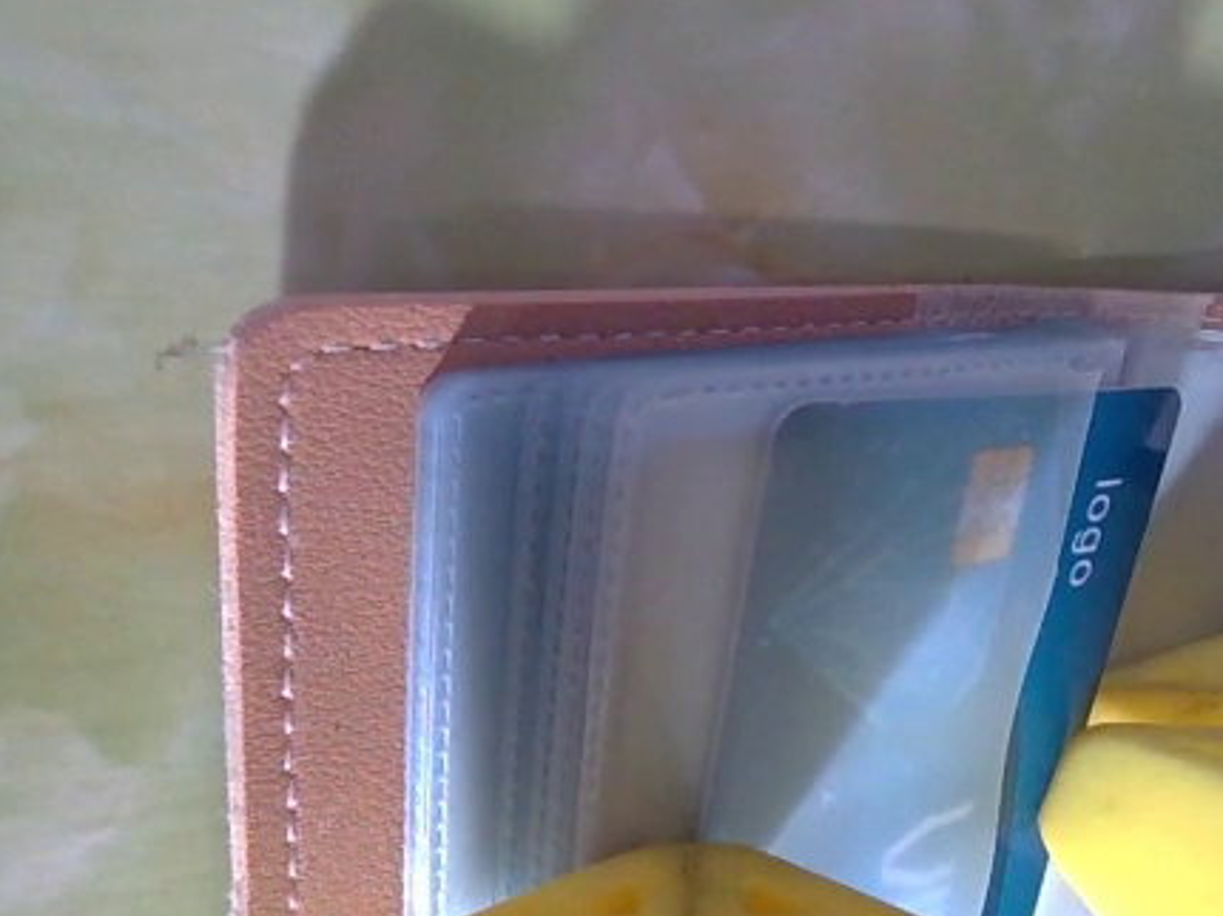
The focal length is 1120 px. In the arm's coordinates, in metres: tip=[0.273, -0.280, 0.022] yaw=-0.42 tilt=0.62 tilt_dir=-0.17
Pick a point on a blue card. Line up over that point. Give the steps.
Blue card: at (1116, 576)
Spot straight below the gripper: (689, 835)
Gap right in the image ≈ 0.051 m
Gap up in the image ≈ 0.012 m
Image right, in the arm's axes = (cos(yaw), sin(yaw)) = (cos(-0.42), sin(-0.42)) = (0.913, -0.408)
Image up, in the arm's axes = (-sin(yaw), cos(yaw)) = (0.408, 0.913)
Move = gap right · image right + gap up · image up = 0.051 · (0.913, -0.408) + 0.012 · (0.408, 0.913) = (0.051, -0.010) m
New position = tip + move = (0.273, -0.280) + (0.051, -0.010) = (0.324, -0.290) m
Length of the move = √(0.051² + (-0.010)²) = 0.052 m
Lined up before the move (within 0.02 m)? 0.052 ≥ 0.02, so no
